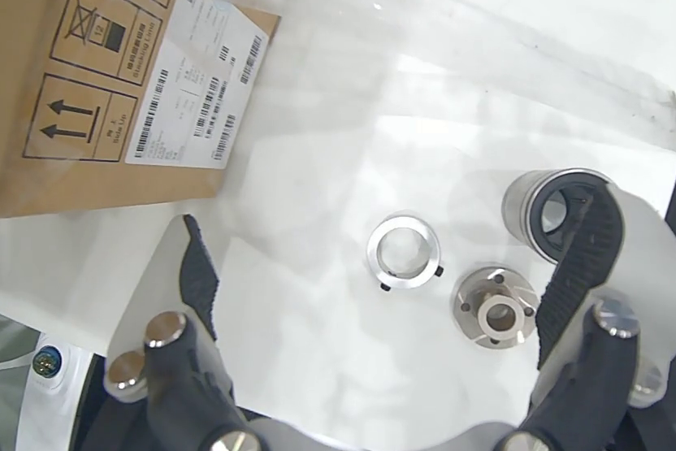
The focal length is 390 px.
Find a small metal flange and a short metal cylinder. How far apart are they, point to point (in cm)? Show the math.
Small metal flange: pixel (494, 305), depth ≈ 25.7 cm
Short metal cylinder: pixel (541, 201), depth ≈ 19.8 cm
Offset in the image plane ≈ 7.1 cm
Depth offset = 25.7 − 19.8 = 5.9 cm
Total distance = √(offset in the image plane² + depth offset²) = √(7.1² + 5.9²) = 9.2 cm
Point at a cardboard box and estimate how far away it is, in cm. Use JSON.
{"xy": [36, 96], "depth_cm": 13.0}
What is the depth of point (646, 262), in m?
0.082
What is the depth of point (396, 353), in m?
0.283
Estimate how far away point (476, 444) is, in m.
0.061
